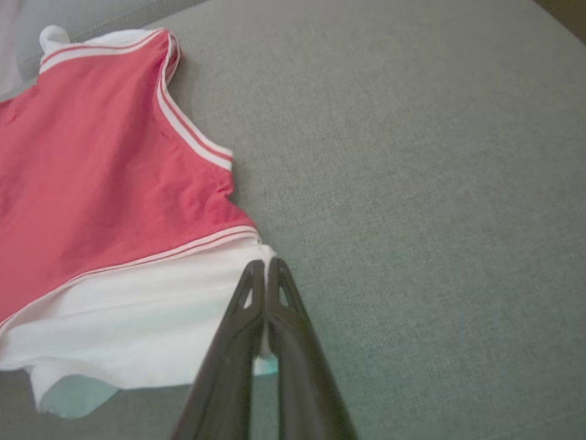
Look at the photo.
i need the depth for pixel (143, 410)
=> 16.7 centimeters.
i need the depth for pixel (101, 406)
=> 16.9 centimeters.
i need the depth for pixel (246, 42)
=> 29.3 centimeters.
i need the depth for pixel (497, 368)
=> 16.5 centimeters.
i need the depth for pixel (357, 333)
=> 17.6 centimeters.
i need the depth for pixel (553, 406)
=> 15.4 centimeters.
